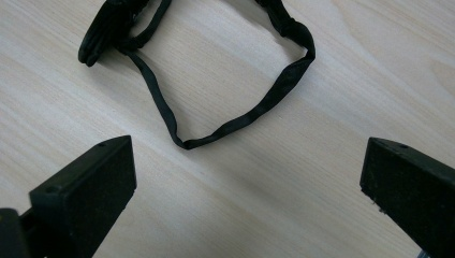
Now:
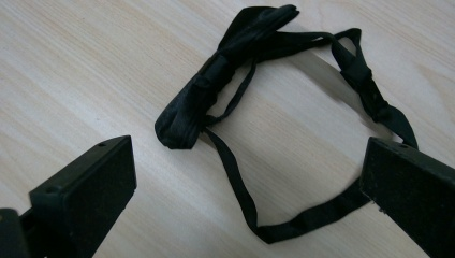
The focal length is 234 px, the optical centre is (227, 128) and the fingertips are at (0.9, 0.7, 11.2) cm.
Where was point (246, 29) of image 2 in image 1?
out of view
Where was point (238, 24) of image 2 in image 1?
out of view
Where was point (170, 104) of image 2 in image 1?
[89, 29]
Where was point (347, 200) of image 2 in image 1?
[259, 107]
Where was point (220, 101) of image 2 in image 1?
[139, 25]
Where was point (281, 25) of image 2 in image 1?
out of view
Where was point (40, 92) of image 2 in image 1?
out of view
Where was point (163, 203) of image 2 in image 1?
[94, 129]
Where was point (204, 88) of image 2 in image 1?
[116, 6]
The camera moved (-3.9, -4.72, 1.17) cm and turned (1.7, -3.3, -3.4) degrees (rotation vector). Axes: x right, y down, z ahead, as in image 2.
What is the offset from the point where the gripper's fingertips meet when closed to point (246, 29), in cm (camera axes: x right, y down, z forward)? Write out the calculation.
Match in image 1: out of view, so can't triangulate
Depth by eye ≈ 13.1 cm
Right of the camera = (x - centre x) * depth / focal length = (246 - 227) * 13.1 / 234 = 1.1 cm
Down from the camera = (y - centre y) * depth / focal length = (29 - 128) * 13.1 / 234 = -5.5 cm
From the fingertips = (right, down, depth) - fingertips = (1.1, -5.5, 13.1) - (0.9, 0.7, 11.2) = (0.2, -6.2, 1.9) cm
If I closed now, would that point be between the fingertips? no
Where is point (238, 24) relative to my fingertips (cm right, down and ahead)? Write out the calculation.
Match in image 1: out of view, so can't triangulate
Depth by eye ≈ 14.2 cm
Right of the camera = (x - centre x) * depth / focal length = (238 - 227) * 14.2 / 234 = 0.7 cm
Down from the camera = (y - centre y) * depth / focal length = (24 - 128) * 14.2 / 234 = -6.3 cm
From the fingertips = (right, down, depth) - fingertips = (0.7, -6.3, 14.2) - (0.9, 0.7, 11.2) = (-0.2, -7.0, 3.0) cm
If I closed now, would that point be between the fingertips? no
